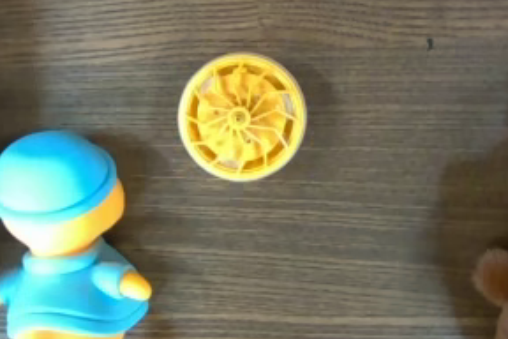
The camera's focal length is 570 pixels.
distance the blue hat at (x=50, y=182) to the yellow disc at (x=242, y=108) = 81 mm.
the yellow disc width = 51 mm.
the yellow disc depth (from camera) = 228 mm.
